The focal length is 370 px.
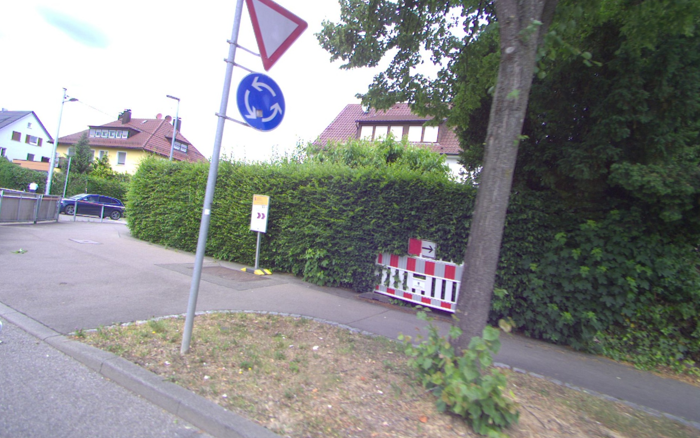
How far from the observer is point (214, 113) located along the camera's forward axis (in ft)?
12.0

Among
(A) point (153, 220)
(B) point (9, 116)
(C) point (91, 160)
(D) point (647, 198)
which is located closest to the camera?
(D) point (647, 198)

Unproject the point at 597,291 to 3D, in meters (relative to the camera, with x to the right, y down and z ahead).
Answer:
(3.92, 1.11, 5.83)

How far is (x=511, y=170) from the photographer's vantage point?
10.3 ft

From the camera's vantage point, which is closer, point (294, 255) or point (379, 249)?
point (379, 249)

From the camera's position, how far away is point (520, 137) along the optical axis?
3.12 meters

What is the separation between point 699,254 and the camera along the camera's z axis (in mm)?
5492

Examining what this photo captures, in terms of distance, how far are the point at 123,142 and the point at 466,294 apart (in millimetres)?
46390

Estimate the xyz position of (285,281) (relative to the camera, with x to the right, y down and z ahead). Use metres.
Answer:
(-1.45, 1.36, 8.30)

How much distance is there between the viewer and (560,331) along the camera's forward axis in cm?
597

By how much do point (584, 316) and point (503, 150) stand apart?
4096mm

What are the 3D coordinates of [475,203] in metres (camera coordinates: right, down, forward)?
(1.11, -0.13, 3.27)

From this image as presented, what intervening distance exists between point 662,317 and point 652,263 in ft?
2.84

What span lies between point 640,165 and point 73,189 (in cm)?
3414

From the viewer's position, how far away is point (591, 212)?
6.27 metres

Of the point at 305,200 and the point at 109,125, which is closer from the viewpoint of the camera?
the point at 305,200

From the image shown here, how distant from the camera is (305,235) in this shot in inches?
339

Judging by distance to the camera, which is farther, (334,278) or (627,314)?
(334,278)

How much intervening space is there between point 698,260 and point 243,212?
29.3 ft

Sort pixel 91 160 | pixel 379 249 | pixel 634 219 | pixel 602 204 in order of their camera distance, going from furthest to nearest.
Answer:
pixel 91 160 → pixel 379 249 → pixel 602 204 → pixel 634 219

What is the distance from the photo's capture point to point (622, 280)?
547 centimetres

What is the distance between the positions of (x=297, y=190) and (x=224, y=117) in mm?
5106

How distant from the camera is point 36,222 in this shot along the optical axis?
42.6 feet
